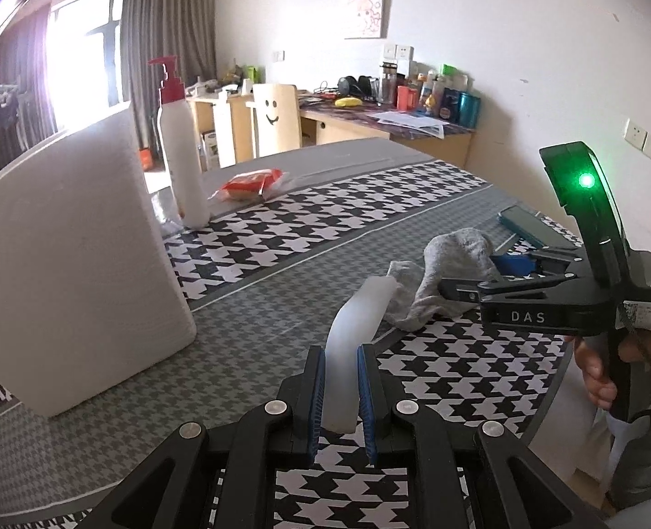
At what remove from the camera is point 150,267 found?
0.13 metres

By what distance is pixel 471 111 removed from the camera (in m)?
0.90

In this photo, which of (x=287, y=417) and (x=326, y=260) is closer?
(x=287, y=417)

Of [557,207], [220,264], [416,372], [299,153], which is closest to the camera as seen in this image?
[416,372]

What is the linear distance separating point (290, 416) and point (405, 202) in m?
0.33

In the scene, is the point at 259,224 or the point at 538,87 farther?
the point at 538,87

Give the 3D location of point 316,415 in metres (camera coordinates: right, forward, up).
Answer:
(-0.003, 0.079, -0.047)

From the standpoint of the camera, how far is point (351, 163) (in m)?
0.46

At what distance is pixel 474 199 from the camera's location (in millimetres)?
382

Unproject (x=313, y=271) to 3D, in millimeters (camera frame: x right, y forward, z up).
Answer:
(-11, 246, -6)

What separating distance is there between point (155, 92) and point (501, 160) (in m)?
3.46

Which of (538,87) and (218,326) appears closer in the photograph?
(218,326)

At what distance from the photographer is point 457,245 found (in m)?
0.23

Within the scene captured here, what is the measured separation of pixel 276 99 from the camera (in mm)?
971

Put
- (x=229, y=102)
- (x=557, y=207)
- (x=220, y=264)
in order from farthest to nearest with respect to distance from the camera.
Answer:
1. (x=229, y=102)
2. (x=557, y=207)
3. (x=220, y=264)

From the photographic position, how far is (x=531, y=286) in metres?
0.14

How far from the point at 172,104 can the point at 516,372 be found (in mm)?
383

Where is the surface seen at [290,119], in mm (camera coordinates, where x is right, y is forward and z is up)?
(-139, 973, 559)

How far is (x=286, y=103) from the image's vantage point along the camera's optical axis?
940mm

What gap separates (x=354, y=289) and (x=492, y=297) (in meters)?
0.11

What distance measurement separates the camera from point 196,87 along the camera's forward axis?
6.603ft

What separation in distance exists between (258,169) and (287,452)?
0.44 metres

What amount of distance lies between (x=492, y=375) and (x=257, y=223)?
27.0cm
